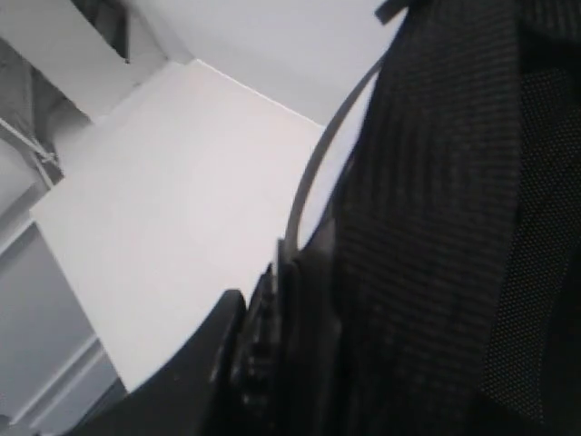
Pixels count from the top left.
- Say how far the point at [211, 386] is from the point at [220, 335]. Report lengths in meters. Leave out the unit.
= 0.018
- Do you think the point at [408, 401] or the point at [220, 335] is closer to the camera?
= point at [408, 401]
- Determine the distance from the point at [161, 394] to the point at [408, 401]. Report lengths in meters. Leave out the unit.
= 0.038
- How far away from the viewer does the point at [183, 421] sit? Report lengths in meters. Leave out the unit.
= 0.062
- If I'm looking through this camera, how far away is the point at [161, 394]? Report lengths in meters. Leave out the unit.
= 0.070
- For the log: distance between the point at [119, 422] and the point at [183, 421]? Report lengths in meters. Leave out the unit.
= 0.009
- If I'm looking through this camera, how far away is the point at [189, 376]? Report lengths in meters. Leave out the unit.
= 0.076
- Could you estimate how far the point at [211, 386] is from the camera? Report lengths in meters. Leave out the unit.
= 0.072
